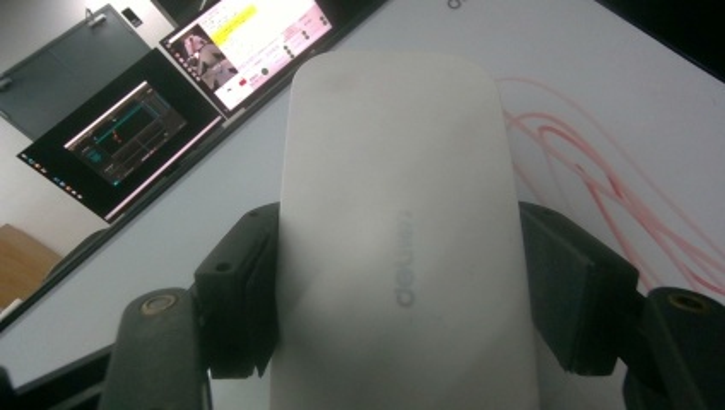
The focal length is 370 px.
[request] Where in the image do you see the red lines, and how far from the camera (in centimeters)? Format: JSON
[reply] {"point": [597, 171], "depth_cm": 12.7}
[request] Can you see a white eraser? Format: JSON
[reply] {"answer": true}
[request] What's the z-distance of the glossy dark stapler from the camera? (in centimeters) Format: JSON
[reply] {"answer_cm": null}
